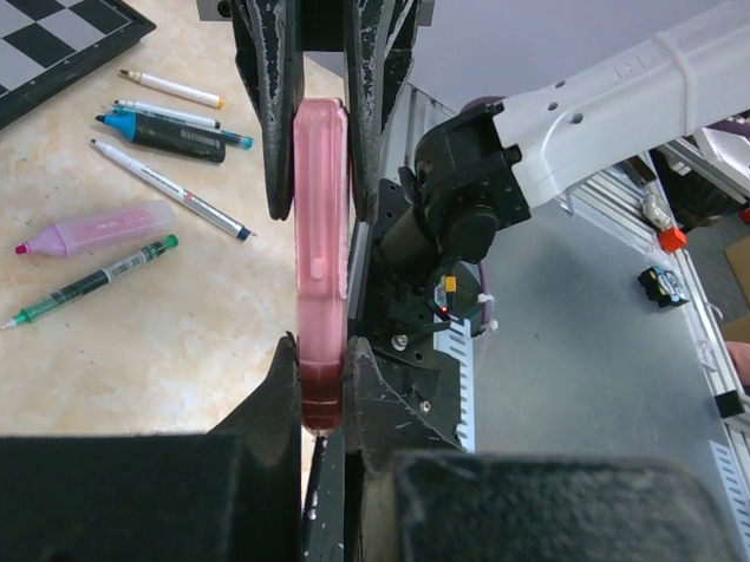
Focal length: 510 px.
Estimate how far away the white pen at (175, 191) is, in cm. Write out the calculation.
Physical span ~ 13.3 cm
Edge pixels: (91, 139), (248, 237)
Apparent span = sqrt((248 - 91)**2 + (237 - 139)**2) = 185 px
Distance = focal length * physical span / apparent span = 510 * 13.3 / 185 = 36.7 cm
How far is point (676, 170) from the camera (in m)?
1.14
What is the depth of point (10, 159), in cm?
33.5
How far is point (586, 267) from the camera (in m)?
0.64
